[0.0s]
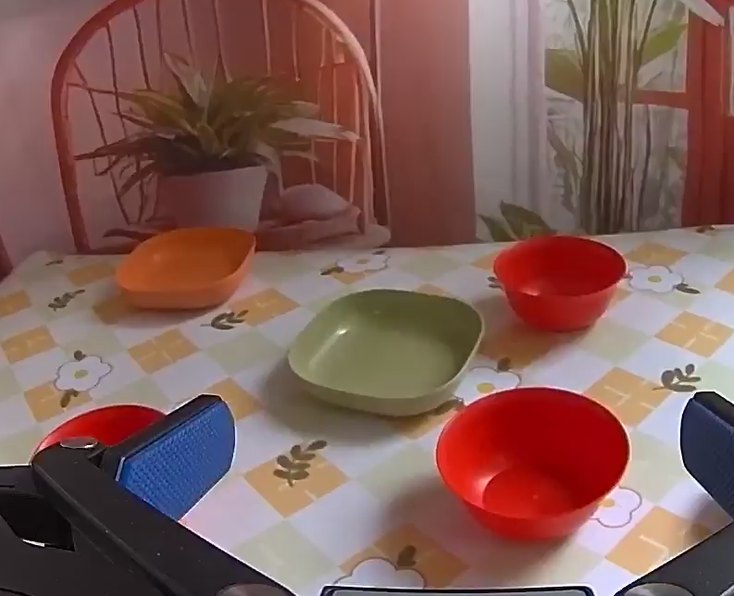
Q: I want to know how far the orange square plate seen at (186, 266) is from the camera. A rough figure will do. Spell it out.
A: thirty inches
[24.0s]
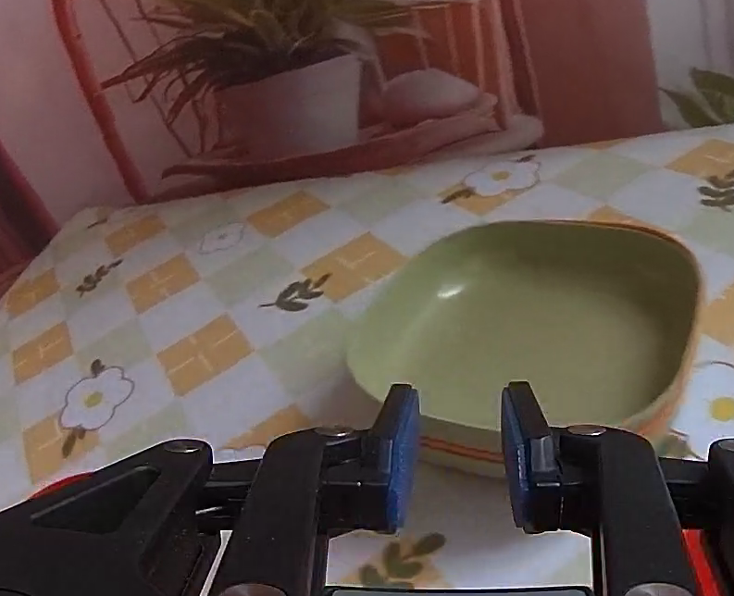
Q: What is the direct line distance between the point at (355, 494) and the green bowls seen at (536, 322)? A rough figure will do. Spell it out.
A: ten inches
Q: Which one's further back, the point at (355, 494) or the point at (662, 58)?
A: the point at (662, 58)
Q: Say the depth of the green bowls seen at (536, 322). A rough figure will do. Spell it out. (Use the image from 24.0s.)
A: thirteen inches
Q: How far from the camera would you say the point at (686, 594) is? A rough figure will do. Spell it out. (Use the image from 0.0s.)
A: two inches
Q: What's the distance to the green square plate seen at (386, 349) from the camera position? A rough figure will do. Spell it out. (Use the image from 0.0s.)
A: twenty-three inches
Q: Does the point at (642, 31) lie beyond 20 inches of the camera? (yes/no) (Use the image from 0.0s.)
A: yes
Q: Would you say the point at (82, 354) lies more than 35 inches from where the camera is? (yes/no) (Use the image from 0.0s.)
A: no
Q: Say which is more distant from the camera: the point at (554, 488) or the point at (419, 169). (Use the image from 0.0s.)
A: the point at (419, 169)
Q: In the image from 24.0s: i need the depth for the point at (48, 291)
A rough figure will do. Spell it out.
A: twenty-three inches
